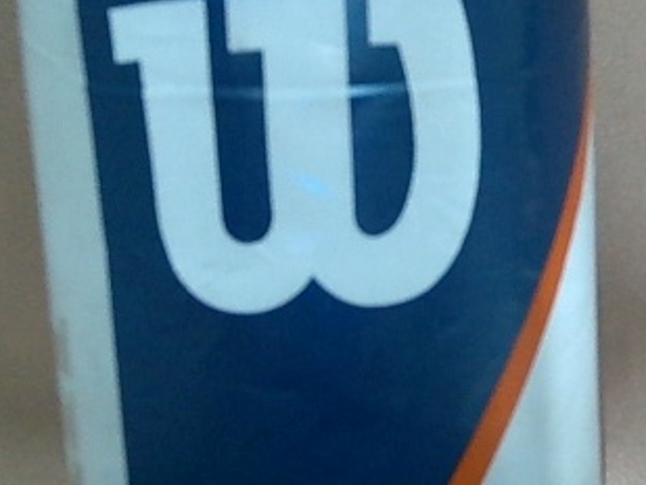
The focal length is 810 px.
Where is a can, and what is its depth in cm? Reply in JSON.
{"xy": [304, 13], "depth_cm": 8.7}
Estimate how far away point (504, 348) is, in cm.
9.7
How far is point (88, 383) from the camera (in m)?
0.098
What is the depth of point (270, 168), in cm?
8.9
